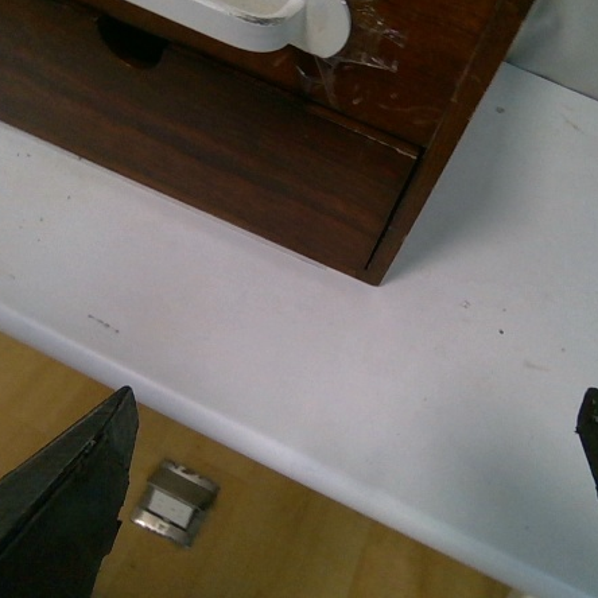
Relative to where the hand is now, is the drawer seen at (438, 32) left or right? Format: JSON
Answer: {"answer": "right"}
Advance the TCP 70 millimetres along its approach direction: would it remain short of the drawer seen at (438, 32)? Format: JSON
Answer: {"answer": true}
